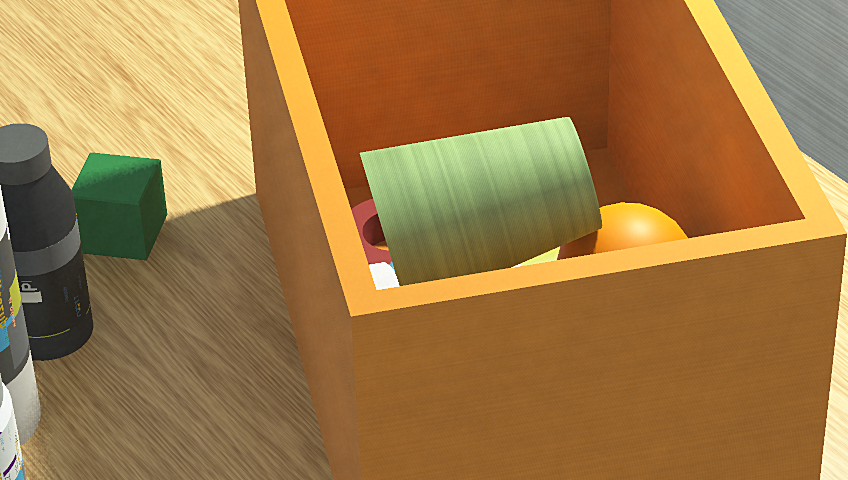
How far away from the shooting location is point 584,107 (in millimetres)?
1234

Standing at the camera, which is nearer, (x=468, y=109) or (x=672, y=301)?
(x=672, y=301)

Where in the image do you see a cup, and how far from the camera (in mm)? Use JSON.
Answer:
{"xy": [482, 199], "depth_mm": 960}

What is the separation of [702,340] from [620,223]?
0.07 metres

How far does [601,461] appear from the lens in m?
0.98

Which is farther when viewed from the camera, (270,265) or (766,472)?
(270,265)

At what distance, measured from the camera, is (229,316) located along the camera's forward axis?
116.3 cm

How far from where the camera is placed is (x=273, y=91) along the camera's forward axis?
1.06m

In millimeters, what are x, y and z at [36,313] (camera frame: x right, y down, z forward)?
(-184, 35, 1123)

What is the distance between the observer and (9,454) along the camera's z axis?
0.97 metres

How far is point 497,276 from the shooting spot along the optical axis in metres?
0.92

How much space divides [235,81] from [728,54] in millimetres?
373

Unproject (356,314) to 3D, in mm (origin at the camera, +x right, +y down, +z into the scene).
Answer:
(-26, 29, 904)

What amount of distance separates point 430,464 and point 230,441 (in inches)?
6.37

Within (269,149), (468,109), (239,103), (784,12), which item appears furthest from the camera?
(784,12)

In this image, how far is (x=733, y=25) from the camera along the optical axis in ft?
5.18

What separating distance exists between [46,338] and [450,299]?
0.30 m

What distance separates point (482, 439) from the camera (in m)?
0.96
